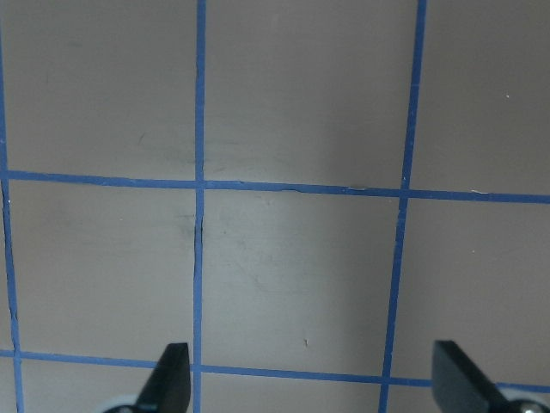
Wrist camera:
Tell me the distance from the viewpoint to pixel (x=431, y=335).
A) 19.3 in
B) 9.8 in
A)
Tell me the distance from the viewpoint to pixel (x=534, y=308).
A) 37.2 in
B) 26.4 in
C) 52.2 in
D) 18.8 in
D)
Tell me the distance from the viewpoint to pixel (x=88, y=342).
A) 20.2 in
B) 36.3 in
A)
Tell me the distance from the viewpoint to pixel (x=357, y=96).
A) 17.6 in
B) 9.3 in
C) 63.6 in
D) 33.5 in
A)
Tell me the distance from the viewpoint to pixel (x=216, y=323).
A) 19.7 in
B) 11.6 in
A)
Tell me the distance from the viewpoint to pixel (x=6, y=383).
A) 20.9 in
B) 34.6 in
A)
